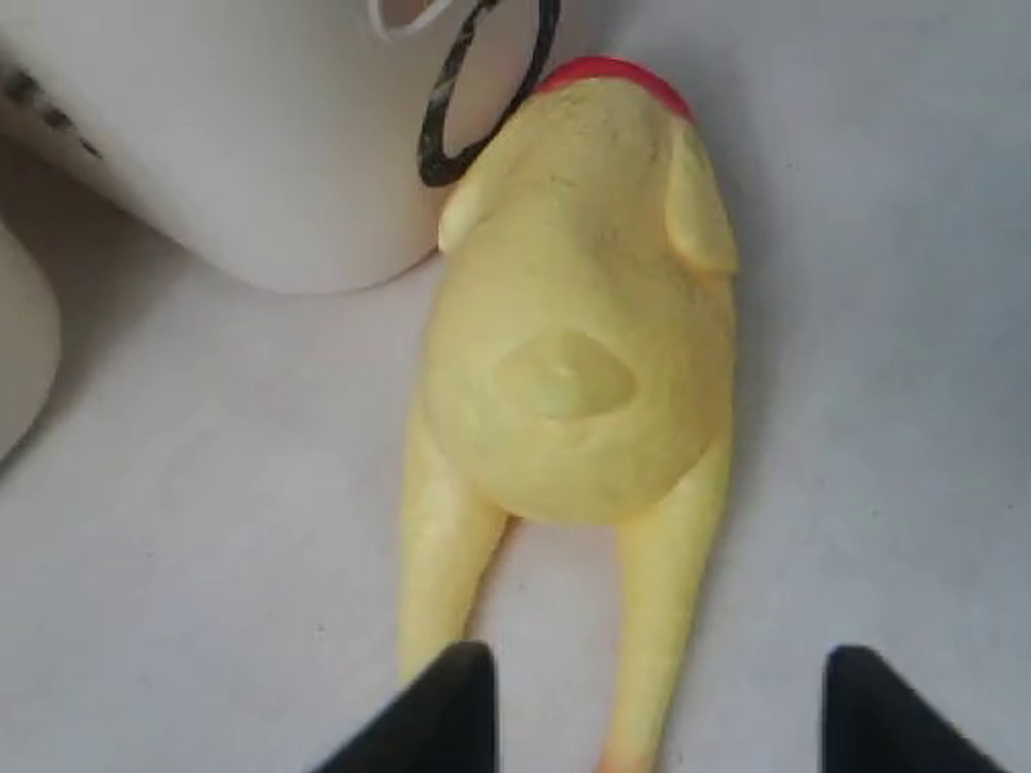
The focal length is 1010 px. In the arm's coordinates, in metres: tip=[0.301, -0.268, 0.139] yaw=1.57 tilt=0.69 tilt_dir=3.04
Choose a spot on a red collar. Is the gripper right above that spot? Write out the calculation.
Red collar: at (595, 66)
Where the gripper would land: (613, 753)
Error right in the image ≈ -0.009 m
Error up in the image ≈ 0.176 m
Image right, in the arm's axes = (cos(yaw), sin(yaw)) = (cos(1.57), sin(1.57)) = (0.001, 1.000)
Image up, in the arm's axes = (-sin(yaw), cos(yaw)) = (-1.000, 0.001)
Move = error right × image right + error up × image up = -0.009 × (0.001, 1.000) + 0.176 × (-1.000, 0.001) = (-0.176, -0.009) m
Goal = tip + move = (0.301, -0.268) + (-0.176, -0.009) = (0.125, -0.277) m
Distance to move = √((-0.176)² + (-0.009)²) = 0.176 m
Lined up (within 0.02 m)? 0.176 ≥ 0.02, so no
